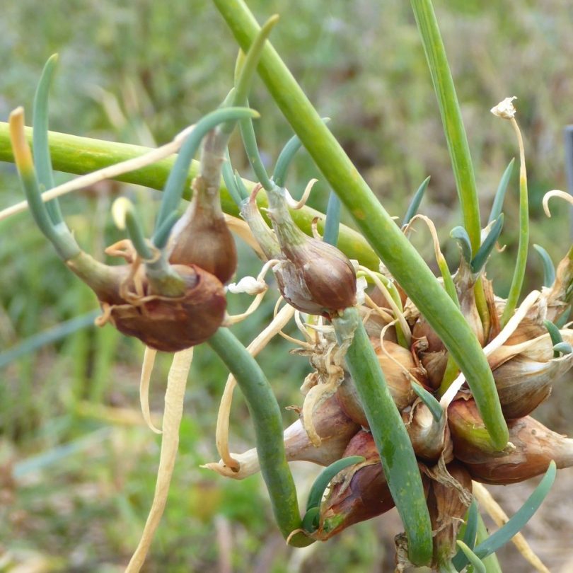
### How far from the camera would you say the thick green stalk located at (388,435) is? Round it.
~0.23 m

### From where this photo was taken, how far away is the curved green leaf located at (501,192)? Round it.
~0.26 m

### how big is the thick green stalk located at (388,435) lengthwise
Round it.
~0.05 m

